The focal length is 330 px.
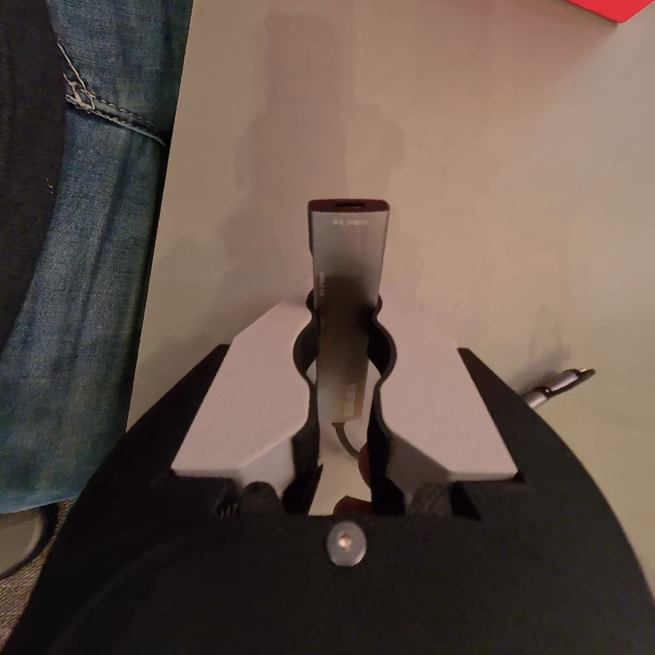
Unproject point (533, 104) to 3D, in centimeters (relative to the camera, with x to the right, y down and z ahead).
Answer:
(14.6, -15.8, 22.1)

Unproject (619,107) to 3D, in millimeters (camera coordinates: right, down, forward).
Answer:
(225, -170, 238)

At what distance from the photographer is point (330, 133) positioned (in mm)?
191

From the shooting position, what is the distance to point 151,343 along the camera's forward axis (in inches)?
6.65

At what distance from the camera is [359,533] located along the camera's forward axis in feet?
0.173

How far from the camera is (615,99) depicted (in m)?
0.237

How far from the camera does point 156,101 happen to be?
22.0 centimetres

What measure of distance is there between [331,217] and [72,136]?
19.1cm

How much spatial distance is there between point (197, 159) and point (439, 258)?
0.148 m

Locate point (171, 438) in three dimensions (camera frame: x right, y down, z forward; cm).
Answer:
(-3.2, 2.3, 7.2)

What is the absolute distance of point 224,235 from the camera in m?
0.177

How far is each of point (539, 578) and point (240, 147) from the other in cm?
20.3

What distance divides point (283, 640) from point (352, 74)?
24.5 cm

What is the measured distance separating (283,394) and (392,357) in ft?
0.102

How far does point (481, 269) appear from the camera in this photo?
20.9 cm

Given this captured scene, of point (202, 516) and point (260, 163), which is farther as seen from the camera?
point (260, 163)

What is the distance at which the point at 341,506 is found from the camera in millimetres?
175

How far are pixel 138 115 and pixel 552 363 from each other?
31.4cm

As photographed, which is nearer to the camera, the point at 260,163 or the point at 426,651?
the point at 426,651

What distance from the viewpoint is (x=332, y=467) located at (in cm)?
18.6
